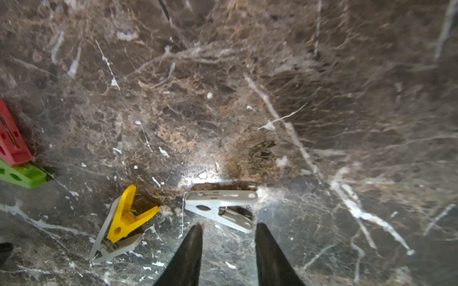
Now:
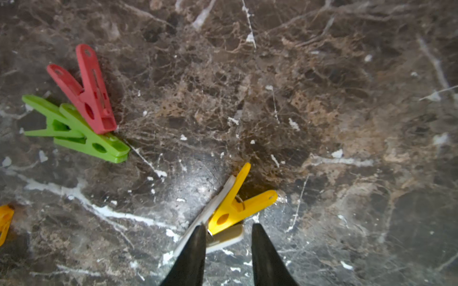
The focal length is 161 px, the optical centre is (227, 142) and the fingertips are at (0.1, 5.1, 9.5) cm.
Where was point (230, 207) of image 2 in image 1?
[120, 222]
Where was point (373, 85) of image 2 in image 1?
[219, 117]
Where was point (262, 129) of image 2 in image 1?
[141, 157]
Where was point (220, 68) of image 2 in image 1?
[97, 108]
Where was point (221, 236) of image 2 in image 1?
[122, 244]
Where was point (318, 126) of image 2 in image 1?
[183, 153]
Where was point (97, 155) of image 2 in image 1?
[15, 183]
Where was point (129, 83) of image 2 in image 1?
[33, 122]
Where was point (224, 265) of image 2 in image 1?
[137, 264]
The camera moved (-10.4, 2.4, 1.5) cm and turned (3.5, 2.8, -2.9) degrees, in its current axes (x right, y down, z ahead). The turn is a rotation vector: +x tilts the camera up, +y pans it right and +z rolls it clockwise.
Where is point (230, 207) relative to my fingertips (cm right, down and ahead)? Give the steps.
Match in image 1: (120, 222)
Lens distortion: small
Without the rotation = (120, 222) rotated by (-3.5, -2.8, 2.9) degrees = (100, 232)
Disparity in x = 100 - 230 = -130 px
Pixels from centre = 100 - 227 = -127 px
Depth = (focal length * move right - pixels from centre * move ahead) / disparity = (161 * (-10.4) - (-127) * 1.5) / (-130) = (-1674.4 - (-190.5)) / (-130) = -1483.9 / (-130) = 11.4 cm
Right of the camera ≈ 0.2 cm
Down from the camera ≈ 4.3 cm
From the fingertips = (right, down, depth) - fingertips = (0.2, 4.3, 11.4) - (0.1, 5.1, 9.5) = (0.1, -0.8, 1.9) cm
Between the fingers? no
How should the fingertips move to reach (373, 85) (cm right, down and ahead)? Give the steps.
Match in image 1: (219, 117)
Lens distortion: small
Without the rotation = (219, 117) rotated by (-3.5, -2.8, 2.9) degrees = (212, 126)
Disparity in x = 212 - 373 = -161 px
Pixels from centre = 212 - 227 = -15 px
Depth = (focal length * move right - pixels from centre * move ahead) / disparity = (161 * (-10.4) - (-15) * 1.5) / (-161) = (-1674.4 - (-22.5)) / (-161) = -1651.9 / (-161) = 10.3 cm
Right of the camera ≈ 9.4 cm
Down from the camera ≈ -3.4 cm
From the fingertips = (right, down, depth) - fingertips = (9.4, -3.4, 10.3) - (0.1, 5.1, 9.5) = (9.3, -8.5, 0.8) cm
Between the fingers? no
